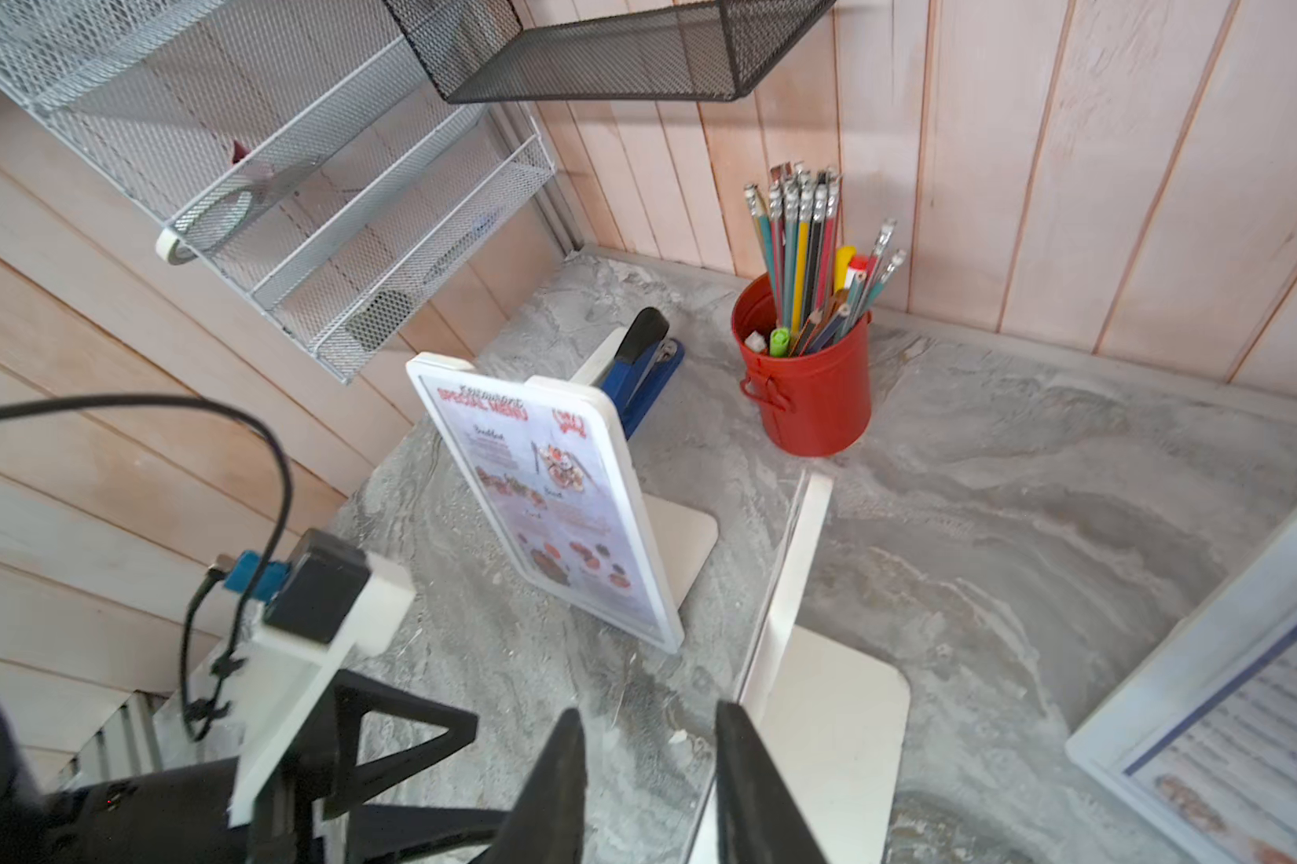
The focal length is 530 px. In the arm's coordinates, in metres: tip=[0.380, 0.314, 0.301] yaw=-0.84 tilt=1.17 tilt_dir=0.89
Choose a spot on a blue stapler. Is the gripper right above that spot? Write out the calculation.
Blue stapler: pixel (642, 362)
Going straight down, the gripper lands at: (831, 846)
Error right in the picture ≈ -0.106 m
Error up in the picture ≈ 0.360 m
Picture right, in the arm's axes = (cos(yaw), sin(yaw)) = (cos(-0.84), sin(-0.84)) = (0.667, -0.745)
Picture up, in the arm's axes = (-sin(yaw), cos(yaw)) = (0.745, 0.667)
Move = error right × picture right + error up × picture up = -0.106 × (0.667, -0.745) + 0.360 × (0.745, 0.667) = (0.197, 0.319) m
New position = tip + move = (0.380, 0.314) + (0.197, 0.319) = (0.577, 0.633) m
Distance to move = √(0.197² + 0.319²) = 0.375 m
Lined up (within 0.02 m)? 0.375 ≥ 0.02, so no
